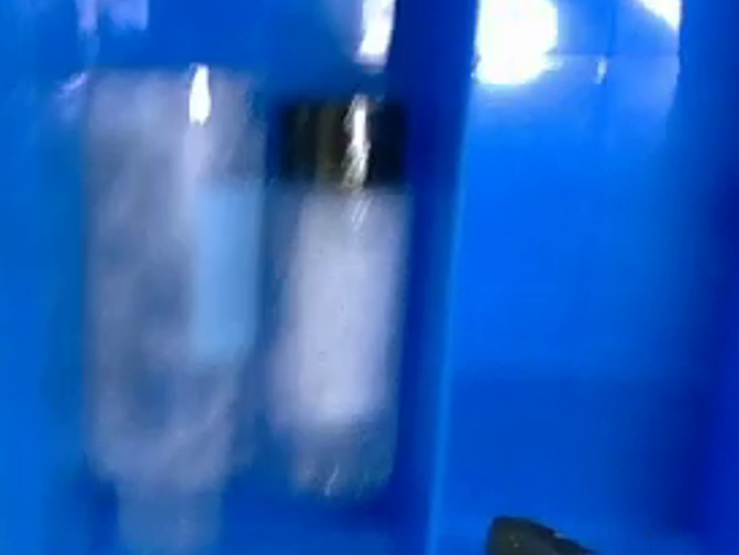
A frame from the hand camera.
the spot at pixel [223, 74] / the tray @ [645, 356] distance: 12.9 cm.
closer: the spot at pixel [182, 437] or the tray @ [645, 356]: The spot at pixel [182, 437].
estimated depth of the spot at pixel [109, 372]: 23.4 cm.
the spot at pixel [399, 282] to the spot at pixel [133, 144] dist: 6.6 cm.
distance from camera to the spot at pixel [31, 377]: 19.1 cm.
